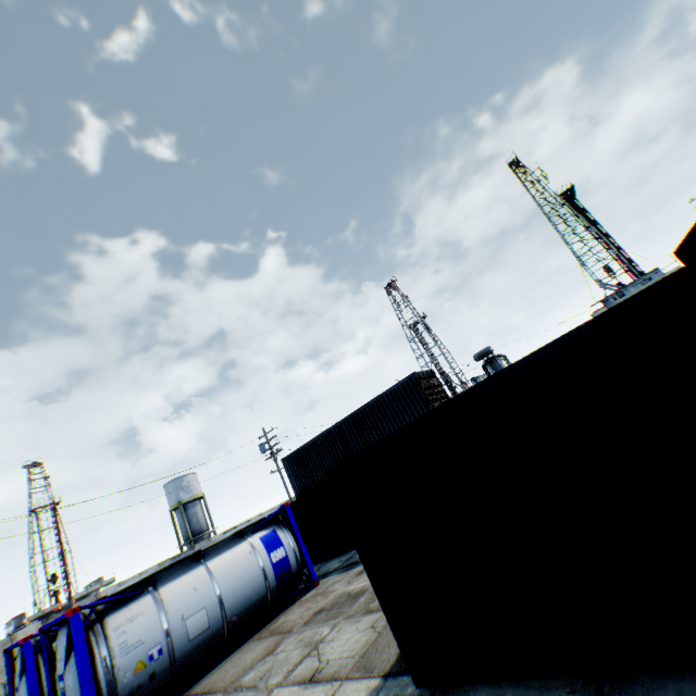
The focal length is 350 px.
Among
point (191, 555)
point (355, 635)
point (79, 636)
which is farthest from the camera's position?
point (191, 555)

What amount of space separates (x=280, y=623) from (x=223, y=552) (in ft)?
8.84

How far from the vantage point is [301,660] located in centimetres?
718

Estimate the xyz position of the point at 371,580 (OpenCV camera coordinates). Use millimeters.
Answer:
(339, 3365, 5043)

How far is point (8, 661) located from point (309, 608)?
11.0 meters

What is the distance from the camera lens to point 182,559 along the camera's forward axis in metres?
10.8

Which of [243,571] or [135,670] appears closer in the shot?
[135,670]

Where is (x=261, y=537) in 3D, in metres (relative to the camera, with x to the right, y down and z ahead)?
(-3.05, 6.68, 12.26)

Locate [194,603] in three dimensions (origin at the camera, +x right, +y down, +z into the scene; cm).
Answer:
(-431, 714, 974)

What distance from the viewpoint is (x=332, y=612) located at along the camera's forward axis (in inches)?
354

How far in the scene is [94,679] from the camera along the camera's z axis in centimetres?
778

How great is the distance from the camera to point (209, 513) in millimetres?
45156

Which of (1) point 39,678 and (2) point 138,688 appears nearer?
(2) point 138,688

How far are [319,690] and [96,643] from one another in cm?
598

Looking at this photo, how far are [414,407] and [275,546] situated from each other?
959cm

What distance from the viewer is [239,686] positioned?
7.48 m

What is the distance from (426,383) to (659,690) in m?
16.1

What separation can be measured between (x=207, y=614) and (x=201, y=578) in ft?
3.08

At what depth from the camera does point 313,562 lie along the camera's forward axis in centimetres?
1717

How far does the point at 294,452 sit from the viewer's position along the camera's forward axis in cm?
2389

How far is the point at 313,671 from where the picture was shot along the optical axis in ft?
21.2

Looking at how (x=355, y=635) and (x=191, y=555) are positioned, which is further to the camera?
(x=191, y=555)

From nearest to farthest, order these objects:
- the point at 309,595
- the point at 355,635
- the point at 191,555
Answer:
the point at 355,635
the point at 191,555
the point at 309,595
